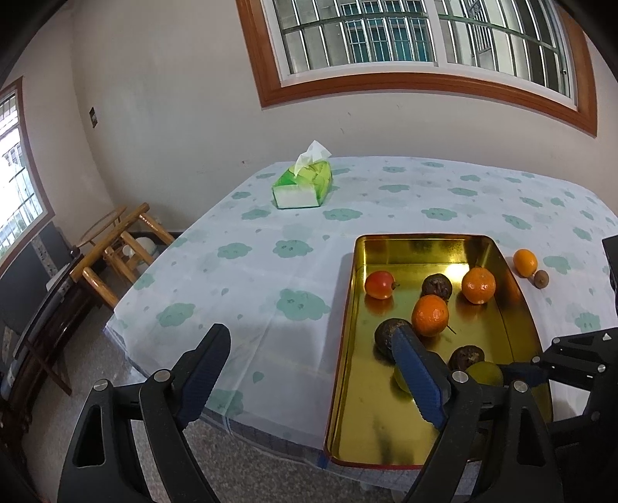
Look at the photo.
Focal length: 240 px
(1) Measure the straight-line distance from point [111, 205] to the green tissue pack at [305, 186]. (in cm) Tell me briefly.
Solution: approx 262.4 centimeters
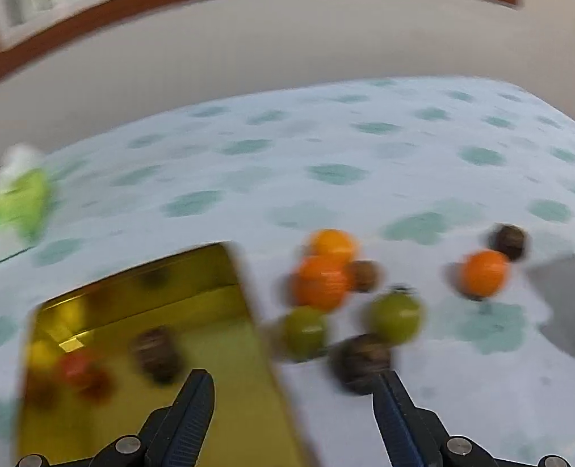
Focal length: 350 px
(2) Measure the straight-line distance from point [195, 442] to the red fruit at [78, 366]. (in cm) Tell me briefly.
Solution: approx 17.5 centimeters
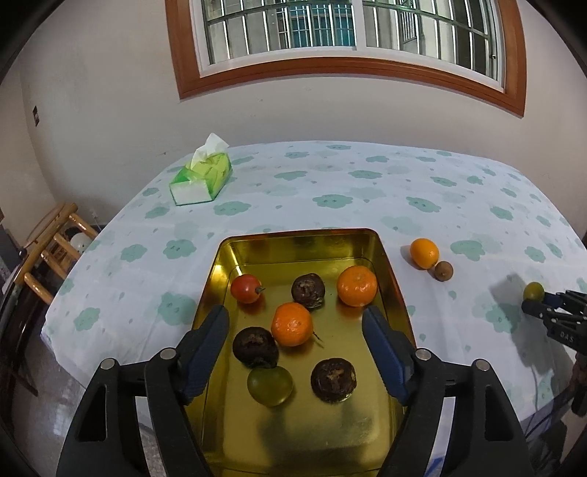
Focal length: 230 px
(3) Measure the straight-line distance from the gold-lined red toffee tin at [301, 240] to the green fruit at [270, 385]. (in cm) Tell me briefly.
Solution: approx 15.3 centimeters
